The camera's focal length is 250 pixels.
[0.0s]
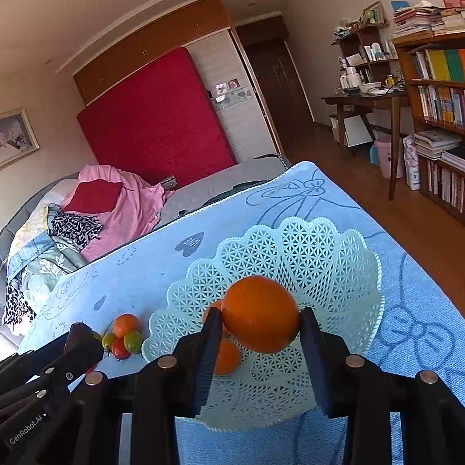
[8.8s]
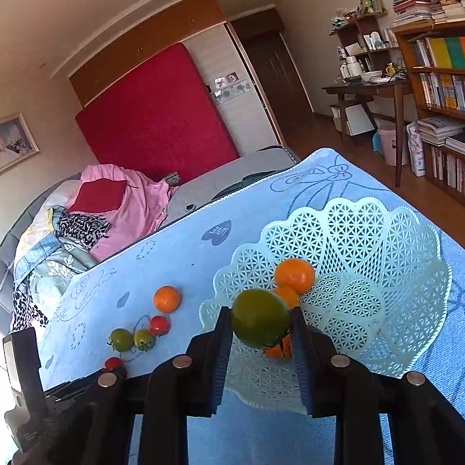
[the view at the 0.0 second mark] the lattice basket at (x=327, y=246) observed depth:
23.8 cm
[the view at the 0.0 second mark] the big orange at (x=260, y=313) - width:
4.1 cm
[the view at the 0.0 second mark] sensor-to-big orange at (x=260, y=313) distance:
11.6 cm
